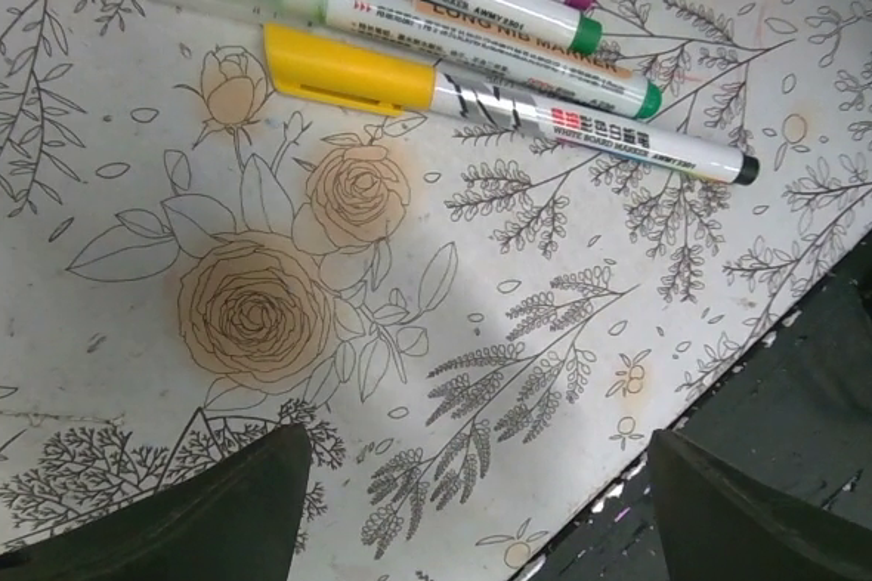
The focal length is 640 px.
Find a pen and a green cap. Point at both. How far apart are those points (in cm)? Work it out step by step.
Pen: pixel (324, 70), depth ≈ 15.4 cm
Green cap: pixel (586, 43), depth ≈ 17.3 cm
Gap in the image plane ≈ 6.8 cm
Depth gap = 17.3 - 15.4 = 1.9 cm
Total distance = √(gap in the image plane² + depth gap²) = √(6.8² + 1.9²) = 7.1 cm
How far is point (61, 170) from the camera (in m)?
0.150
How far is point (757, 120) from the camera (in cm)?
19.7
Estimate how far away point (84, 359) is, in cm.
15.6
